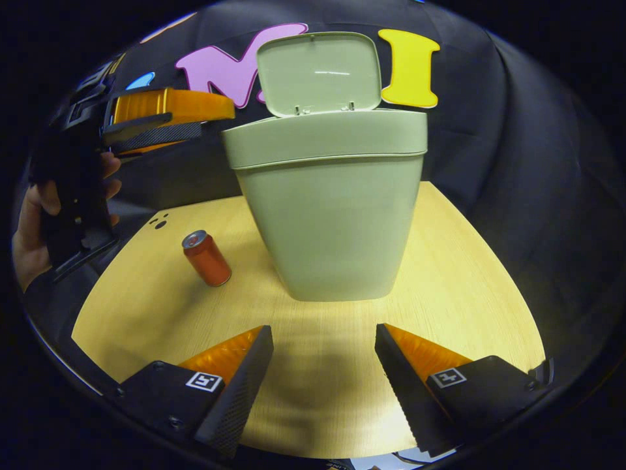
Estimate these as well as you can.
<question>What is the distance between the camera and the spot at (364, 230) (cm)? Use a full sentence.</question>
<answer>The camera is separated from the spot at (364, 230) by 20.7 cm.</answer>
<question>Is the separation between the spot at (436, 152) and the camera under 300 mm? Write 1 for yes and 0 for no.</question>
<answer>0</answer>
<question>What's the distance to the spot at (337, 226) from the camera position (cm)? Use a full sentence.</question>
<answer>The spot at (337, 226) appears at a camera distance of 20.6 cm.</answer>
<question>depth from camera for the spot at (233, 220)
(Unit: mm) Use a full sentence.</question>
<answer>In this image, the depth of the spot at (233, 220) is roughly 576 mm.</answer>
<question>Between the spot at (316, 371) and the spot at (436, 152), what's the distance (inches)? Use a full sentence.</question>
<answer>Going straight from the spot at (316, 371) to the spot at (436, 152) covers 26.0 in.</answer>
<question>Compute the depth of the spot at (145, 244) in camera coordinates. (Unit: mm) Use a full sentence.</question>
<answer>The depth of the spot at (145, 244) is 570 mm.</answer>
